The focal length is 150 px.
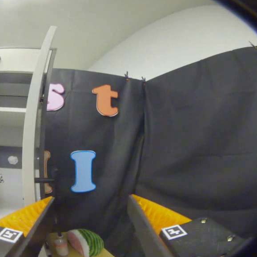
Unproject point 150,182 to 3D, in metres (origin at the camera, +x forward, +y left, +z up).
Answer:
(0.787, -0.146, -0.350)

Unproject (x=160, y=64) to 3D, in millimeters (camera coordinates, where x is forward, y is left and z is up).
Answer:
(1091, -301, 611)

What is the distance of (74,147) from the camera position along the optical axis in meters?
0.79

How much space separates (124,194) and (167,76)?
3.137ft

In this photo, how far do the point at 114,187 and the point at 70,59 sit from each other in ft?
6.60

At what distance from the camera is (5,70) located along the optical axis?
0.31 meters

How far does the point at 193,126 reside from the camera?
71.7cm

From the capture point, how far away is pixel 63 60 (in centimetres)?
175.8

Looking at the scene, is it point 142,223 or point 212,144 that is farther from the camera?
point 212,144

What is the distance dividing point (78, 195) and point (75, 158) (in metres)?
0.27

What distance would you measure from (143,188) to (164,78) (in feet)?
2.79

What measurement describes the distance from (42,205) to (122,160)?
2.544 ft

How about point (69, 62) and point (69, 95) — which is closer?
point (69, 95)

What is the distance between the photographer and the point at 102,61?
177.0 cm

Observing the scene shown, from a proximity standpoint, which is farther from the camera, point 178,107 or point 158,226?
point 178,107

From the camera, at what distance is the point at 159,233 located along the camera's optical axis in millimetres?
75

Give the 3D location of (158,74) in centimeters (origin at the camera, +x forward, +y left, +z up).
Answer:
(107.4, -26.8, 49.4)

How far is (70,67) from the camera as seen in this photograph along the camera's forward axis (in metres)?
1.95

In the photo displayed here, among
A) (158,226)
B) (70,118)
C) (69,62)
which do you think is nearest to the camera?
(158,226)

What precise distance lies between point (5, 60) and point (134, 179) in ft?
3.26

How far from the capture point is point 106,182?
2.699 ft

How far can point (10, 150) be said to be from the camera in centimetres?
45.2

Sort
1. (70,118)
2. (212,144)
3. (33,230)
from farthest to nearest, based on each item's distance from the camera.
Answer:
(70,118)
(212,144)
(33,230)
